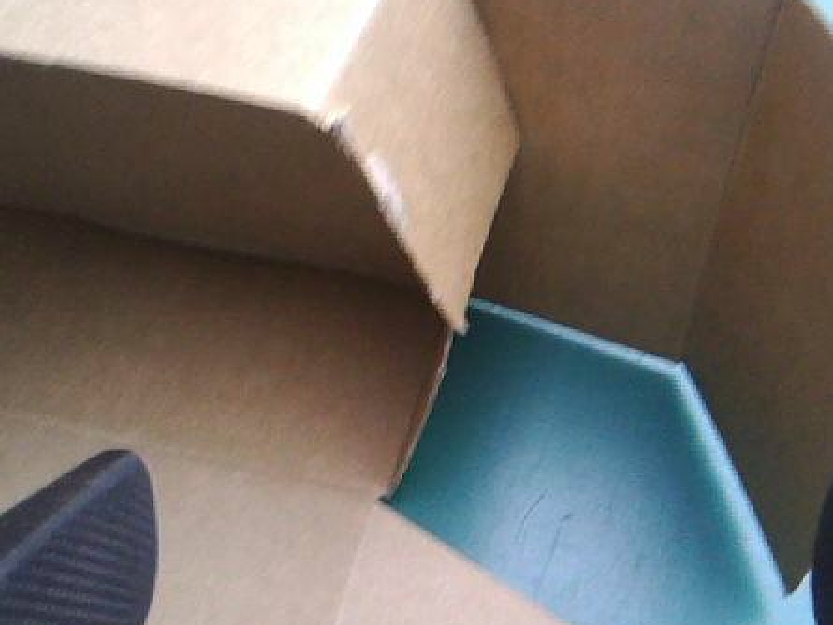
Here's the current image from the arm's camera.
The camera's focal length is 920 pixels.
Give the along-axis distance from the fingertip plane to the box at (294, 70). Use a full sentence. Only counting the approach direction, the box is forward of the fingertip plane by 133mm.
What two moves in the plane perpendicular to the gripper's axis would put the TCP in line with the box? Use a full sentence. Getting the TCP in line with the box takes 47mm left and 40mm up.
